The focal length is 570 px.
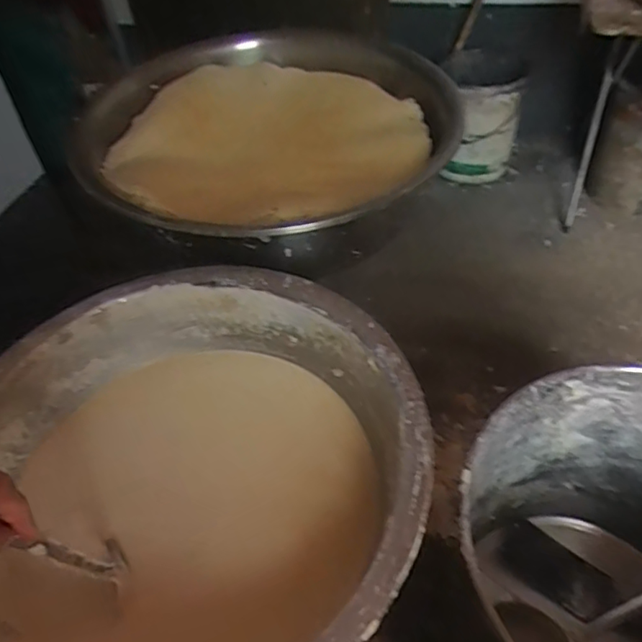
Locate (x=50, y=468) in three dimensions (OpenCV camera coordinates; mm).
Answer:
(-355, 193, 747)

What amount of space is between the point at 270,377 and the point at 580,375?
467mm

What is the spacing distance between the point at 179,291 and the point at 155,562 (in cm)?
35.0

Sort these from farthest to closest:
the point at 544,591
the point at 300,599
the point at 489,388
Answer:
the point at 489,388
the point at 544,591
the point at 300,599

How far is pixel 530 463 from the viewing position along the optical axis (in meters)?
1.019

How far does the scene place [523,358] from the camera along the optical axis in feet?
4.838

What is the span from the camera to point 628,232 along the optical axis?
1761 mm

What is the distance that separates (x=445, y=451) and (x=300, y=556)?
712mm

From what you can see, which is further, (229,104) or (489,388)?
(489,388)

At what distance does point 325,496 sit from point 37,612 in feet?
1.108

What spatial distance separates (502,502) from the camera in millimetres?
1086

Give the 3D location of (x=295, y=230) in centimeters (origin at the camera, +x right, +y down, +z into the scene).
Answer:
(-3.6, -12.6, 79.5)

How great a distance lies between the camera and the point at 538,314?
1587 mm

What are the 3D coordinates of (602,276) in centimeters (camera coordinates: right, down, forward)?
(83.0, -13.3, 168.8)

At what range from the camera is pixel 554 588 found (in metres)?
1.106

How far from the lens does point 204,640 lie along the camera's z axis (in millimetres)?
600

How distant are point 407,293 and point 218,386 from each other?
33.90 inches

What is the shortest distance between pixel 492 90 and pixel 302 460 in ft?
4.559

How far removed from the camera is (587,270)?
1.709 metres

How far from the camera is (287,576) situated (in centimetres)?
63.9

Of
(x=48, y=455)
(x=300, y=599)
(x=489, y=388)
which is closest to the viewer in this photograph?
(x=300, y=599)

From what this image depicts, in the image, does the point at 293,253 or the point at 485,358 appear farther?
the point at 485,358

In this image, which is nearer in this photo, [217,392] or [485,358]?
[217,392]
